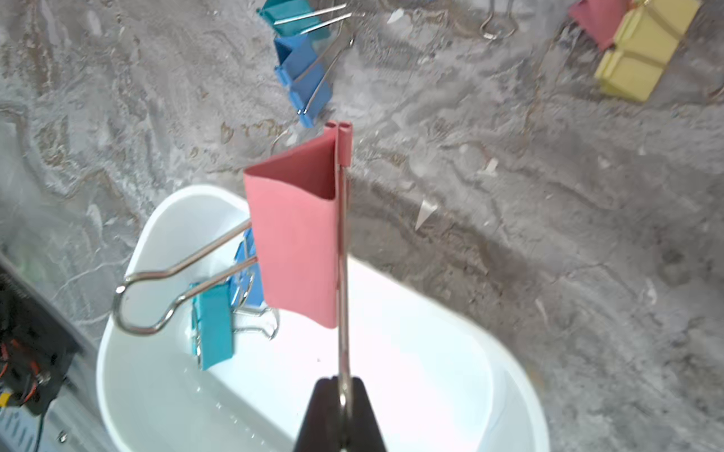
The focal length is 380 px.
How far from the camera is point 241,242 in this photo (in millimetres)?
278

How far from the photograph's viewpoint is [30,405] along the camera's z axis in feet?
1.123

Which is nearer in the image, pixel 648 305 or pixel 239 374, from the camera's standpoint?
pixel 648 305

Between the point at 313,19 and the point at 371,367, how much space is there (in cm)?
22.5

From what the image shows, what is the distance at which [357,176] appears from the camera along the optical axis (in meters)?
0.264

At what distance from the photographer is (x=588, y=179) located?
0.733ft

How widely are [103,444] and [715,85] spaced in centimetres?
48.8

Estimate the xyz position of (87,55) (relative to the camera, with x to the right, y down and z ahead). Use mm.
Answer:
(-275, -160, 348)

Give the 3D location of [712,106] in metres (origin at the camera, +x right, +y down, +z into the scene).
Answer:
(0.187, -0.061, 0.206)

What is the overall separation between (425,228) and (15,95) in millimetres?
458

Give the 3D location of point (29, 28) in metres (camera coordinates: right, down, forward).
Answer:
(-0.368, -0.204, 0.377)

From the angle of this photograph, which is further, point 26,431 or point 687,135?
point 26,431

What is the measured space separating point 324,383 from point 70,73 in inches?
16.87

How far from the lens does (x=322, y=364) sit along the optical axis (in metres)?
0.267

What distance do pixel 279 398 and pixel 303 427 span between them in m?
0.213

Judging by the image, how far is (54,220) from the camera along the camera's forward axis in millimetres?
355

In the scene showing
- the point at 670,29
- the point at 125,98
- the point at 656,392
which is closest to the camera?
the point at 670,29

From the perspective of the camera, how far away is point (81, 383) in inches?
13.19

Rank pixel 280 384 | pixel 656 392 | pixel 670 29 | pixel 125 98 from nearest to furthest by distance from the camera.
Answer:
pixel 670 29 → pixel 656 392 → pixel 280 384 → pixel 125 98

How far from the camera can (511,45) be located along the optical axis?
0.235 meters

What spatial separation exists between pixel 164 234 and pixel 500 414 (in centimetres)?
22.8

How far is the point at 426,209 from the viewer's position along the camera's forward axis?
250 mm
